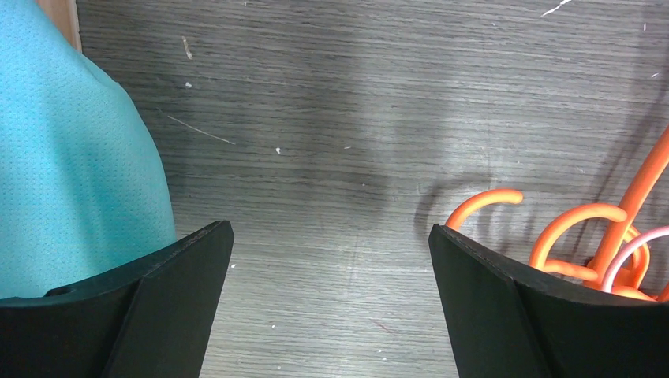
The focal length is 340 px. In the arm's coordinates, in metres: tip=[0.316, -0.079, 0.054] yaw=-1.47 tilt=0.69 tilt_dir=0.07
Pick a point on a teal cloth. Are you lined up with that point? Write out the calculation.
Teal cloth: pixel (87, 218)
Where the gripper would land if lowered vertically: (327, 209)
Offset right in the picture ≈ -0.085 m
Offset up in the picture ≈ 0.015 m, ignoring height (the point only appears below the landing spot because of the viewpoint)
Picture right, in the arm's axes = (cos(yaw), sin(yaw)) = (cos(-1.47), sin(-1.47)) = (0.101, -0.995)
Picture up, in the arm's axes = (-sin(yaw), cos(yaw)) = (0.995, 0.101)
Move = offset right × picture right + offset up × picture up = -0.085 × (0.101, -0.995) + 0.015 × (0.995, 0.101) = (0.006, 0.086) m
Target = tip + move = (0.316, -0.079) + (0.006, 0.086) = (0.322, 0.007) m
Distance to move = √(0.006² + 0.086²) = 0.086 m
Lined up (within 0.02 m)? 0.086 ≥ 0.02, so no
